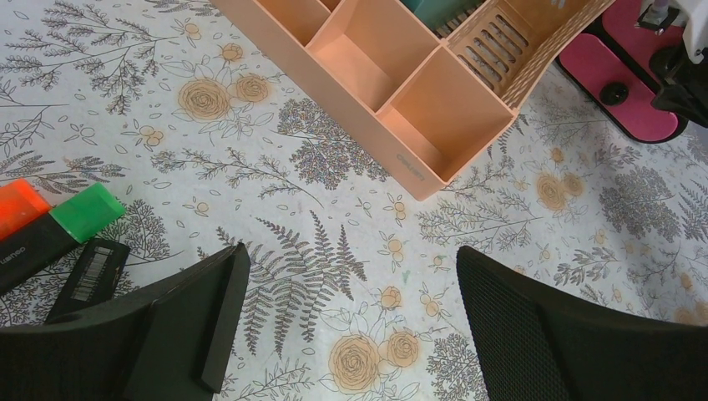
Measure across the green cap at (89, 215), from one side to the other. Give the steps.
Physical size ~ 2.6 cm
Opposite edges: (75, 195), (100, 230)
Apparent size = sqrt((100 - 75)**2 + (230 - 195)**2) = 43 px
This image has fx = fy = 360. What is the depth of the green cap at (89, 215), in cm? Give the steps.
Distance from the camera = focal length * physical size / apparent size = 360 * 2.6 / 43 = 21.8 cm
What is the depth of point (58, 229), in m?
0.213
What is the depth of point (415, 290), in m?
0.300
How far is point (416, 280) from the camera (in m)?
0.304
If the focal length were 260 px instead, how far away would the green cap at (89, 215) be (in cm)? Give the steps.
Distance from the camera = focal length * physical size / apparent size = 260 * 2.6 / 43 = 15.7 cm
